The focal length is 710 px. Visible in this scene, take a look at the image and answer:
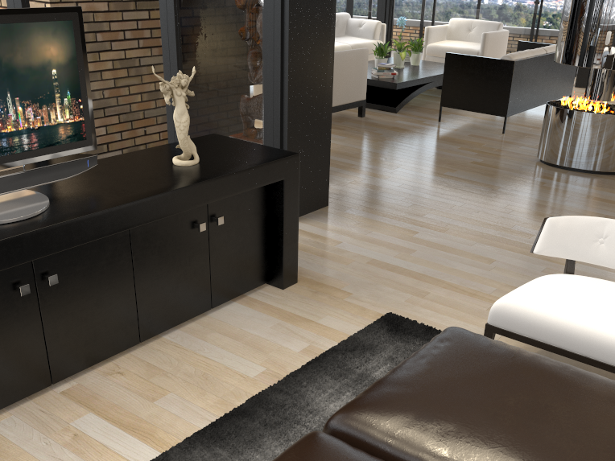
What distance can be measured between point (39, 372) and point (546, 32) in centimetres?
1112

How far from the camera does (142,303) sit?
3.25 meters

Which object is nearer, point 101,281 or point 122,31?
point 101,281

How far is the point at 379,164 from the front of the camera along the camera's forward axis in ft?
21.2

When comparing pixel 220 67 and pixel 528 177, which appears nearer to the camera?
pixel 220 67

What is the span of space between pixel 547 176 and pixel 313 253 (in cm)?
282

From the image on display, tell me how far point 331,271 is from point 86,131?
167cm

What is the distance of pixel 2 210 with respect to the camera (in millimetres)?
2773

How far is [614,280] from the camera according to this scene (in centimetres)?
419

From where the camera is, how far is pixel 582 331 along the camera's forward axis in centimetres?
270

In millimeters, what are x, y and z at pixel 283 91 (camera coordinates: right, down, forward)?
(-148, -879, 4689)

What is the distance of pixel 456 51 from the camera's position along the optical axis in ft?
34.9

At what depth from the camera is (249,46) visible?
14.6 feet

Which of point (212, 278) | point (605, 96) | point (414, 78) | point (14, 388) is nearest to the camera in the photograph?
point (14, 388)

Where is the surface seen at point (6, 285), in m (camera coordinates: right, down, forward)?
(-1.12, 0.21, 2.69)

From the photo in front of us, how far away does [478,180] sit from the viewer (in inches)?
240

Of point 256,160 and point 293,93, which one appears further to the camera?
point 293,93

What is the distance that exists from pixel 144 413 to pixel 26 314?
23.5 inches

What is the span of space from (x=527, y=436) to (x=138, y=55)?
281 cm

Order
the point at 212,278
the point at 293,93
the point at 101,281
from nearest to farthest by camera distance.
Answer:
the point at 101,281
the point at 212,278
the point at 293,93

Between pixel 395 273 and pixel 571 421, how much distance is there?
2210mm

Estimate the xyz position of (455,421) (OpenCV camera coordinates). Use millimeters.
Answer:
(430, 555, 2006)

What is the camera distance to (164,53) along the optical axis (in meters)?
3.95
